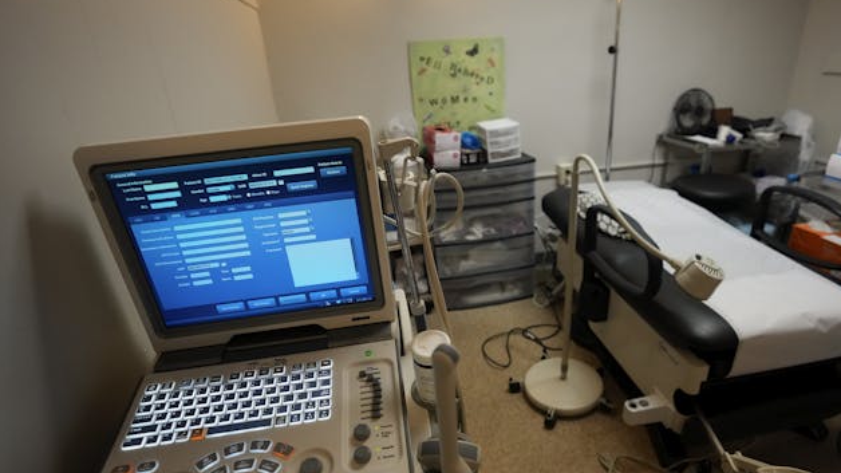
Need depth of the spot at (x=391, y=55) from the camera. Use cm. 228.7 centimetres
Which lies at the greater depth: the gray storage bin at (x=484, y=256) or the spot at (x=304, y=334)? The gray storage bin at (x=484, y=256)
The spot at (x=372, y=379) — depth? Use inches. 34.7 inches
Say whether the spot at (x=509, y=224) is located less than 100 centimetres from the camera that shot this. No
